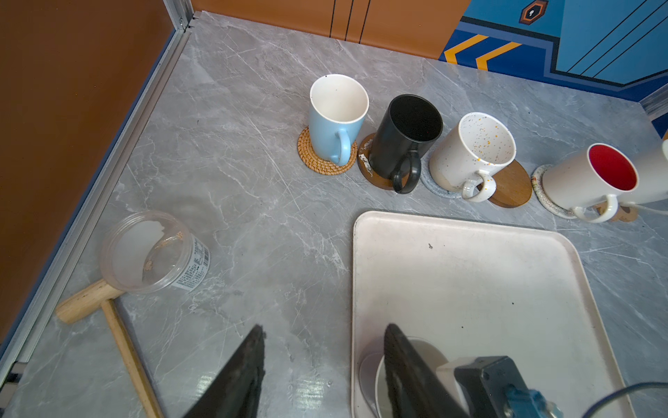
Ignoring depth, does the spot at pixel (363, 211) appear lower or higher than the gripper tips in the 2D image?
higher
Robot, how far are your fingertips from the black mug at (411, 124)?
about 36.3 cm
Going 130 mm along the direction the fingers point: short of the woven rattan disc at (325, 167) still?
yes
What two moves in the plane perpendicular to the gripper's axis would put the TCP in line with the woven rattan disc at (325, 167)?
right by 0.5 cm / down by 3.8 cm
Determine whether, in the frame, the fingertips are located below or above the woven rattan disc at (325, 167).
below
